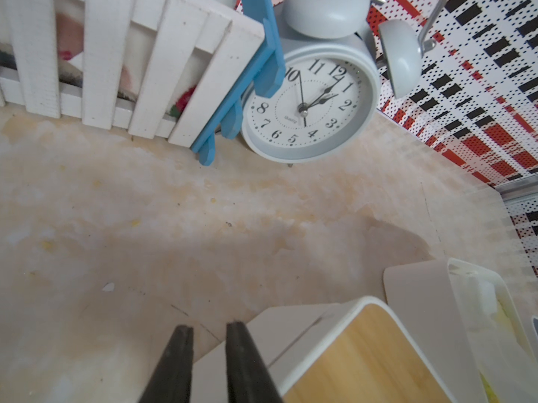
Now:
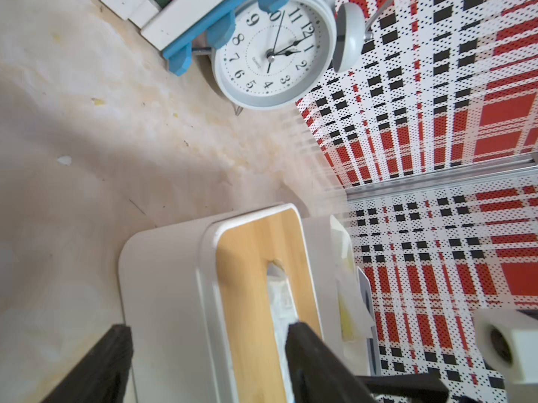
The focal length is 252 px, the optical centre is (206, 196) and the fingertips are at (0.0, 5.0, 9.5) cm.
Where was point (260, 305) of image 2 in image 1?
out of view
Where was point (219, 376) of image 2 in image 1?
out of view
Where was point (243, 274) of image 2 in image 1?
out of view
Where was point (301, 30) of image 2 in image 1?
[329, 75]
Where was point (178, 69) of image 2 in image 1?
[205, 161]
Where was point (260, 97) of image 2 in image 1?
[308, 146]
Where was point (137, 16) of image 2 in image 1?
[160, 132]
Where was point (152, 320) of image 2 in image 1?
out of view
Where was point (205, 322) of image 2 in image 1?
out of view
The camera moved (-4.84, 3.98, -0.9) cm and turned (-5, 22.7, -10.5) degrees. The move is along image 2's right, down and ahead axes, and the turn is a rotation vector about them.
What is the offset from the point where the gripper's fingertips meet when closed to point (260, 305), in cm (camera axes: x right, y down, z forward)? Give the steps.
Same point in image 1: out of view, so can't triangulate
Depth by eye ≈ 12.4 cm
Right of the camera ≈ 2.7 cm
Down from the camera ≈ 5.0 cm
From the fingertips = (right, down, depth) - fingertips = (2.7, 5.0, 12.4) - (0.0, 5.0, 9.5) = (2.7, 0.0, 2.9) cm
Would the fingertips close on that exact spot? no
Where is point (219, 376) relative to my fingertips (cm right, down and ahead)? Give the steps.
Same point in image 1: out of view, so can't triangulate
Depth by eye ≈ 9.9 cm
Right of the camera ≈ 0.5 cm
Down from the camera ≈ 6.6 cm
From the fingertips = (right, down, depth) - fingertips = (0.5, 6.6, 9.9) - (0.0, 5.0, 9.5) = (0.5, 1.6, 0.4) cm
Would the fingertips close on that exact spot? maybe
